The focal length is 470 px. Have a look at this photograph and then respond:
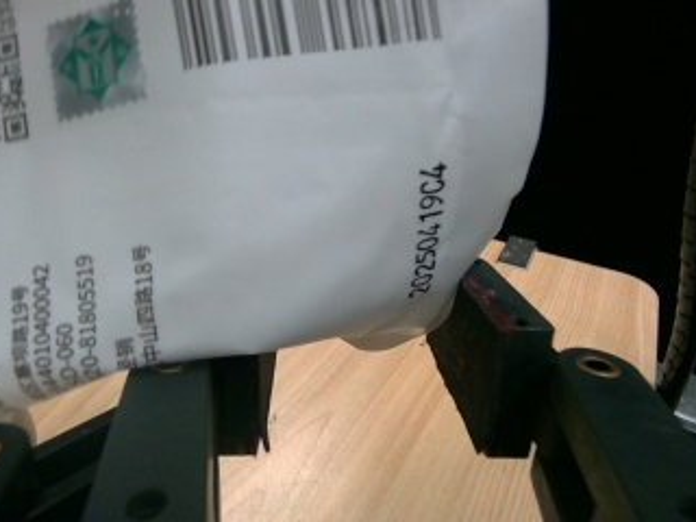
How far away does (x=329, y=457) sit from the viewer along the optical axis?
0.686 ft

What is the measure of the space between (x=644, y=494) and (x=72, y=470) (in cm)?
6.8

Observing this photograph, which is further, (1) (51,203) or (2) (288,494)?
(2) (288,494)

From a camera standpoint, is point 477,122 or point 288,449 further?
point 288,449

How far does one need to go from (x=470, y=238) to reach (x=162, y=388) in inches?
1.91

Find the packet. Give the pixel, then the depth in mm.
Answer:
[205, 196], 61 mm

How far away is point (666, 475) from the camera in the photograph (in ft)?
0.17

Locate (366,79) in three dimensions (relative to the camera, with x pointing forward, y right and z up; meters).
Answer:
(0.060, 0.002, 0.023)

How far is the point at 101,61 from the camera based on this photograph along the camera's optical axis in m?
0.06

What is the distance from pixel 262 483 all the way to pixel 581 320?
0.723 ft

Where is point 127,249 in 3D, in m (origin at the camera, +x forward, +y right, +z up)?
(0.063, -0.031, 0.002)

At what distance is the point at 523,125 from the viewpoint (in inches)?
2.56

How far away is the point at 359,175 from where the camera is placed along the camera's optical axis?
0.203ft

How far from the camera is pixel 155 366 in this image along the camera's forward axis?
2.53 inches

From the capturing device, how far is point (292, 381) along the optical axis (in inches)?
9.72

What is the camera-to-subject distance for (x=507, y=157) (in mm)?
66

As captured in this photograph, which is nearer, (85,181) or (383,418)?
(85,181)

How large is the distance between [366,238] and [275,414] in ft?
0.60
